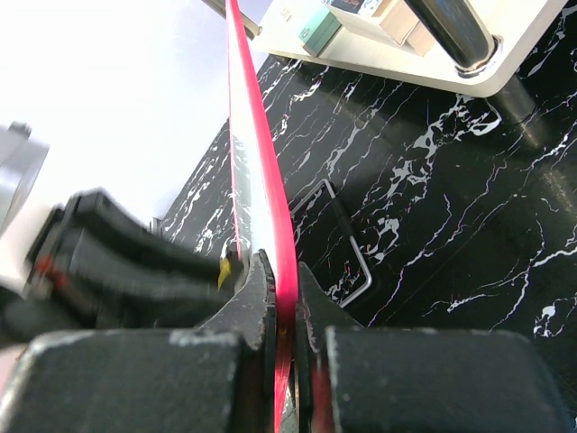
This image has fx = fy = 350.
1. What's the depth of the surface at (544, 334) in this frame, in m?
~0.200 metres
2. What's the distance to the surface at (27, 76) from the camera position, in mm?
~650 millimetres
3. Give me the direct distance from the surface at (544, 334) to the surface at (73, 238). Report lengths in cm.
~27.1 centimetres
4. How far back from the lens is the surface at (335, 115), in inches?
~17.5 inches
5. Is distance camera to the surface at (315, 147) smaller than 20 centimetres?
no
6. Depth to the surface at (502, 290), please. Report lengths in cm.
~22.6 centimetres
